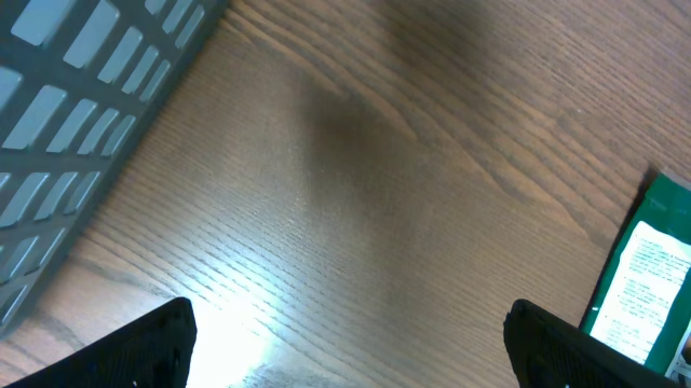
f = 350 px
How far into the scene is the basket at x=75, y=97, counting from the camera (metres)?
~0.138 m
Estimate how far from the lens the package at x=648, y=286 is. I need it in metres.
~0.270 m
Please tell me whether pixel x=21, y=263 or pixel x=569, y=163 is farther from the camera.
pixel x=569, y=163
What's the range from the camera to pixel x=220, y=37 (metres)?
~0.248 m
